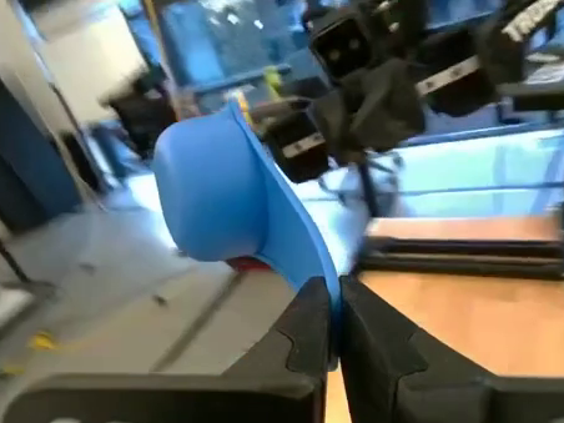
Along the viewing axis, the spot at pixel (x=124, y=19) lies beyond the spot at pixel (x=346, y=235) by 1.2 m.
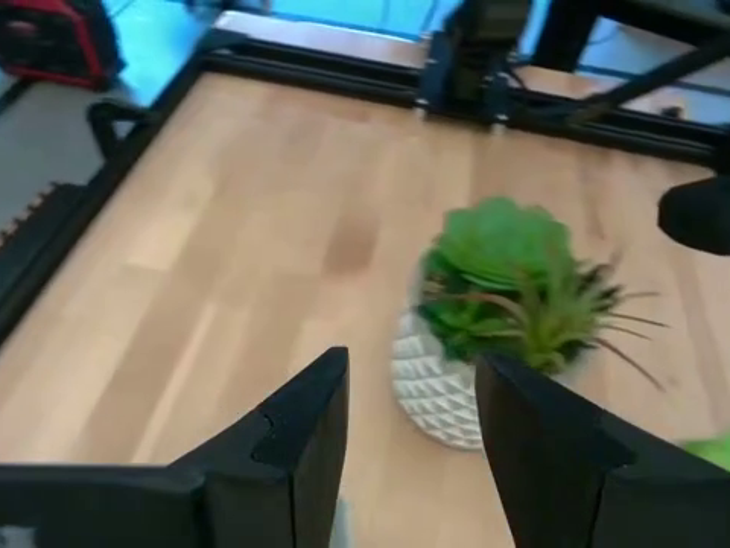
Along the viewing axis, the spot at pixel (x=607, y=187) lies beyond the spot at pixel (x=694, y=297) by 0.1 m.
